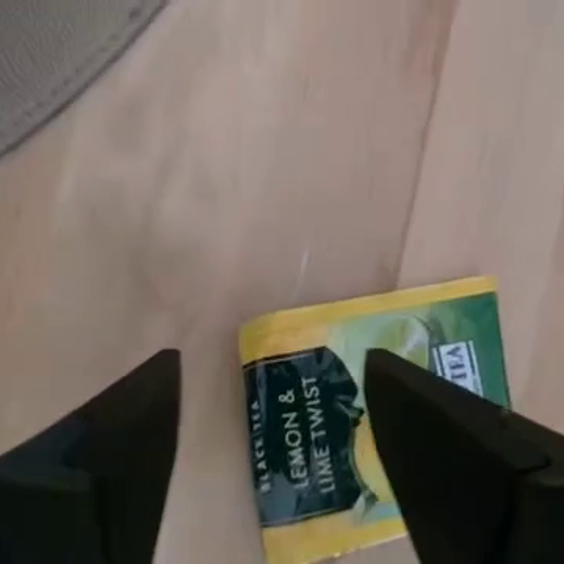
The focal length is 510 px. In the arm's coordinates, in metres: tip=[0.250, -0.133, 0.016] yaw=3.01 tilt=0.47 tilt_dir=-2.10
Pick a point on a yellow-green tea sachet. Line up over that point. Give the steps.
Yellow-green tea sachet: pixel (301, 423)
Going straight down, the gripper lands at: (253, 367)
Gap right in the picture ≈ 0.012 m
Gap up in the picture ≈ -0.015 m
Picture right, in the arm's axes = (cos(yaw), sin(yaw)) = (cos(3.01), sin(3.01)) = (-0.991, 0.131)
Picture up, in the arm's axes = (-sin(yaw), cos(yaw)) = (-0.131, -0.991)
Move = gap right * picture right + gap up * picture up = 0.012 * (-0.991, 0.131) + (-0.015) * (-0.131, -0.991) = (-0.010, 0.016) m
New position = tip + move = (0.250, -0.133) + (-0.010, 0.016) = (0.240, -0.117) m
Length of the move = sqrt((-0.010)^2 + 0.016^2) = 0.019 m
Lined up already (within 0.02 m)? 0.019 < 0.02, so yes
